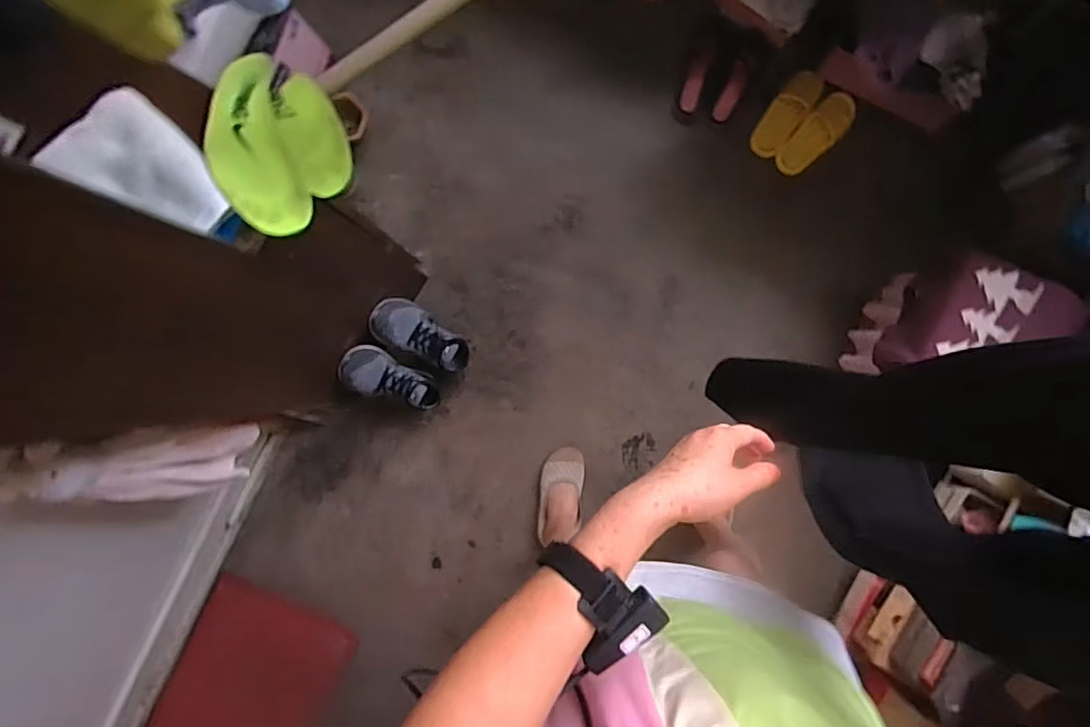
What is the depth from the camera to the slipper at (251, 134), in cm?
66.1
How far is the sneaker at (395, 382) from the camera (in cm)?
118.9
